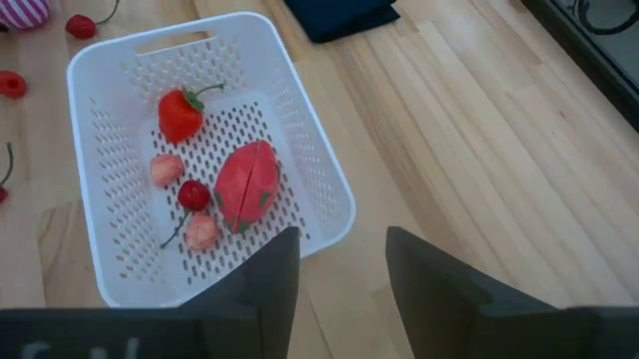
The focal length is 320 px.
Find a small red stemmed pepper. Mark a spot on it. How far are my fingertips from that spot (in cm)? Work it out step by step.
Where the fingertips would meet: at (348, 236), depth ≈ 10.9 cm
Small red stemmed pepper: at (181, 108), depth ≈ 27.1 cm
Ahead = object depth - fingertip depth = 27.1 - 10.9 = 16.2 cm
Right of the fingertips ≈ -12.4 cm
Down from the fingertips ≈ -8.0 cm
Straight-line distance = √(ahead² + right² + down²) = √(16.2² + (-12.4)² + (-8.0)²) = 21.9 cm
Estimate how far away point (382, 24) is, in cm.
37.5
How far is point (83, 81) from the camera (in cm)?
22.4
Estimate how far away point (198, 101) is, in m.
0.283
